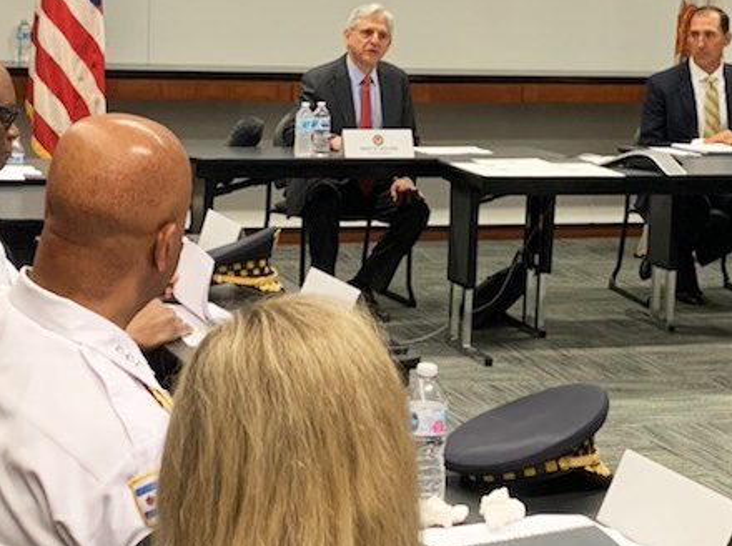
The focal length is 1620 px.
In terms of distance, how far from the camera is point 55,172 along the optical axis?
207 cm

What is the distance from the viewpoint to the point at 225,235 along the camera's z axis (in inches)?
162

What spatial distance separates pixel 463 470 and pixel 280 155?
404 cm

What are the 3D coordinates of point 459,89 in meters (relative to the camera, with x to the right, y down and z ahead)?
(0.51, -1.01, 8.83)

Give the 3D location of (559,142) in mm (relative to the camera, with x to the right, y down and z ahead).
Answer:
(1147, -773, 9541)

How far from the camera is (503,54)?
941cm

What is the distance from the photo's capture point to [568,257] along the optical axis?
351 inches

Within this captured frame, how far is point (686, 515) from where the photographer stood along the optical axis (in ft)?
7.19

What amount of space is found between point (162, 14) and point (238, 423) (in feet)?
25.0

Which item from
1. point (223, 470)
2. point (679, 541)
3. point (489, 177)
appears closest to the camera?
point (223, 470)

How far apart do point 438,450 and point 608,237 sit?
726 cm

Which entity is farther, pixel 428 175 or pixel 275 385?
pixel 428 175

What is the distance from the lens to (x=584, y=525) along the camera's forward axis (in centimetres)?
231

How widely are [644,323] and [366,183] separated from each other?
1.36 meters

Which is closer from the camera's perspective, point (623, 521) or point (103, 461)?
point (103, 461)

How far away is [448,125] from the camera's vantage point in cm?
935

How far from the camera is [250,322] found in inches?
57.2

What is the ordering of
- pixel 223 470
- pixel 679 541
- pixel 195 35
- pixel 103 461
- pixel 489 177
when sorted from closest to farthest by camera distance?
1. pixel 223 470
2. pixel 103 461
3. pixel 679 541
4. pixel 489 177
5. pixel 195 35

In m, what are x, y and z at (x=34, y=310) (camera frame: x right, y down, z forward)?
(-0.40, 0.05, 1.98)

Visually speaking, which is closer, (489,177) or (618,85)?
(489,177)

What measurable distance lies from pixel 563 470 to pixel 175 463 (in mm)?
1159

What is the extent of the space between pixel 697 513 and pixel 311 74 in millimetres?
5232

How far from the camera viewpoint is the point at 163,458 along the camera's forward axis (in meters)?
1.44
